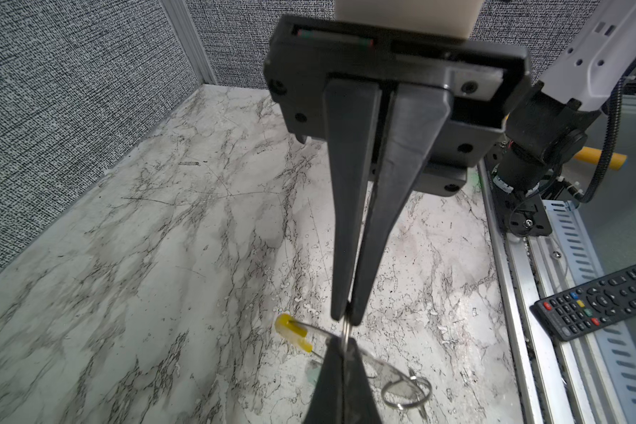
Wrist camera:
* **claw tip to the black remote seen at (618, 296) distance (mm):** 386
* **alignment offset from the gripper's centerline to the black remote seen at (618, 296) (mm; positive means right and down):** [334, 121]
